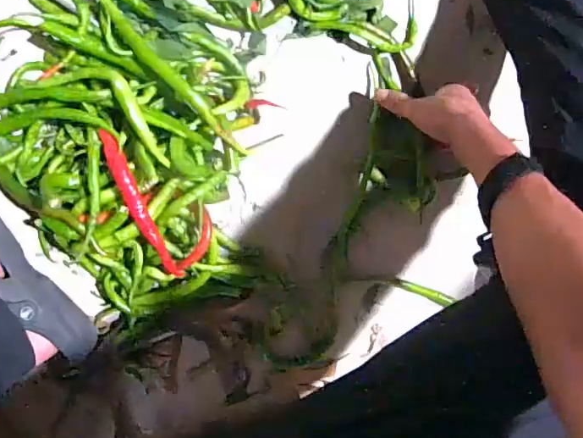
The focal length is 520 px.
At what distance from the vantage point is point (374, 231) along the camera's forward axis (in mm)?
651

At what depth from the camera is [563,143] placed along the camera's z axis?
0.421 meters

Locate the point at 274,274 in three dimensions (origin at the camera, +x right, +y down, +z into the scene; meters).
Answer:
(-0.021, 0.069, 0.656)

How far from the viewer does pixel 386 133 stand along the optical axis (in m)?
0.603

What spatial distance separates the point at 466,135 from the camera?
43.6cm

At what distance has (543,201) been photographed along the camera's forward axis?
34.3cm

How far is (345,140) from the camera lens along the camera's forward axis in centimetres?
60.0

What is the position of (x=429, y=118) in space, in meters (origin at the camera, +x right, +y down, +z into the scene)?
(0.137, -0.102, 0.498)

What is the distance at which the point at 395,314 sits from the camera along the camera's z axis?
69.6 centimetres

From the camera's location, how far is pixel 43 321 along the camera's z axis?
20.25 inches

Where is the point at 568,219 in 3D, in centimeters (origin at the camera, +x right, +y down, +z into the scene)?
(18.9, -0.6, 32.0)

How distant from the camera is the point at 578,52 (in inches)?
16.41
